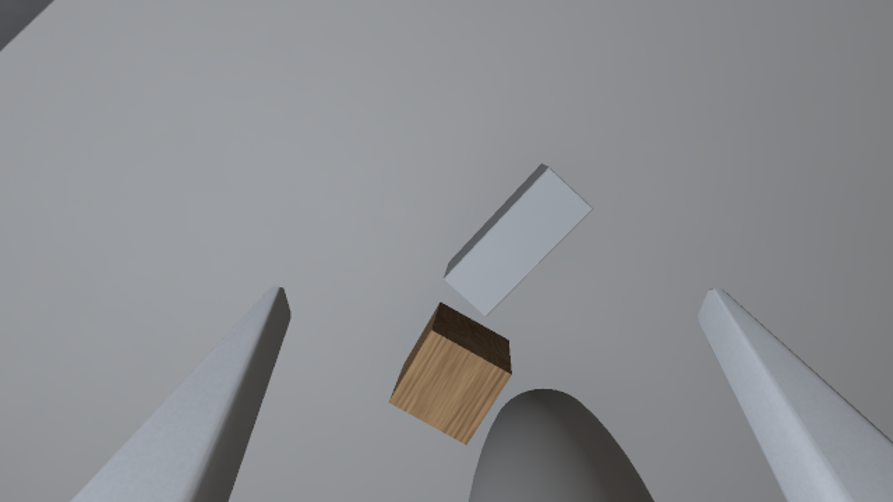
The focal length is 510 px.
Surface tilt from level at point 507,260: 0°
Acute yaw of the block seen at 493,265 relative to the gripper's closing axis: 48°
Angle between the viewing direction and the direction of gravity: 13°
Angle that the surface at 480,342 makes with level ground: 90°
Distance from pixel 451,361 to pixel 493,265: 53mm
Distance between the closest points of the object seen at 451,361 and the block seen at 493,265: 17mm
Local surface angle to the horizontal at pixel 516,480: 88°
